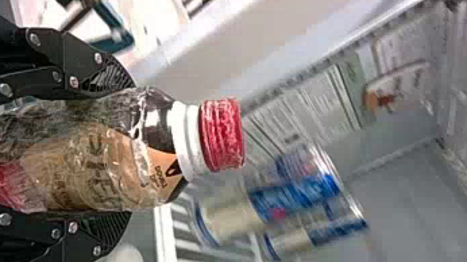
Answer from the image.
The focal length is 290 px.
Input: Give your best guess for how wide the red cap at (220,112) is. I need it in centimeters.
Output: 1.8 centimeters
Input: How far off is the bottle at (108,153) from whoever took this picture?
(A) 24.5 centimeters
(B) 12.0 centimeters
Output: B
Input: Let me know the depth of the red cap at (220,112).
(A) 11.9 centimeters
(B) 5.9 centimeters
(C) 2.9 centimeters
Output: A
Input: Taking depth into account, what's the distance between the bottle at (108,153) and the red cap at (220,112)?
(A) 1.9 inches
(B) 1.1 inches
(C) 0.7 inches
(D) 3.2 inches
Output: A
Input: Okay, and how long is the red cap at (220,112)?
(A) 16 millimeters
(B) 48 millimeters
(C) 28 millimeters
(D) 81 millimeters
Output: C
